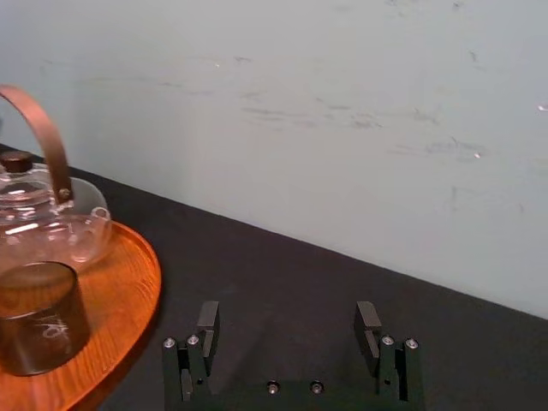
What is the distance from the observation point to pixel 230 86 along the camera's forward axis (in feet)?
1.407

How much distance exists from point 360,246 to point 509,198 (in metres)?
0.168

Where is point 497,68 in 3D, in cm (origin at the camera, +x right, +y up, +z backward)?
(20.0, 12.8, -30.2)

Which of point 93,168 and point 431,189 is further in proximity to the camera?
point 93,168

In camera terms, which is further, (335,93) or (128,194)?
(128,194)

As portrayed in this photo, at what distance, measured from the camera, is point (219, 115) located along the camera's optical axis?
1.482 feet

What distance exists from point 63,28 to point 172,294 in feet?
1.555

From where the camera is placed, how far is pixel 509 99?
12.05 inches

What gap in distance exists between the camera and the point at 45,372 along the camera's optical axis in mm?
252

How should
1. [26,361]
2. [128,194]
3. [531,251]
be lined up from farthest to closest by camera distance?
[128,194] > [531,251] > [26,361]

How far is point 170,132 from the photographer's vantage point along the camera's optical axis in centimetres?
50.1

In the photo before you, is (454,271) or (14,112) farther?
(14,112)

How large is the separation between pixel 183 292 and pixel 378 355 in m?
0.243

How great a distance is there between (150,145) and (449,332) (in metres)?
0.475

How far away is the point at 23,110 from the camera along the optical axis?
28.4cm

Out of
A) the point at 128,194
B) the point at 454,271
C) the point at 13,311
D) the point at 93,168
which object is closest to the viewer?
the point at 13,311

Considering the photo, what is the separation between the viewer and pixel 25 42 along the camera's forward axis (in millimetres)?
580

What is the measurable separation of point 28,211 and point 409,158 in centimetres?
38.3

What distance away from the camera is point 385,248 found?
1.352 feet

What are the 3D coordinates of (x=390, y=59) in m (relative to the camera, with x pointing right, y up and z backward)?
(0.115, 0.153, -0.338)

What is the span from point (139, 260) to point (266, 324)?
168 millimetres

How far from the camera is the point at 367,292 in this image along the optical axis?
36.7cm

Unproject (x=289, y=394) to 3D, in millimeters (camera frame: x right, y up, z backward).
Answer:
(5, -67, -122)
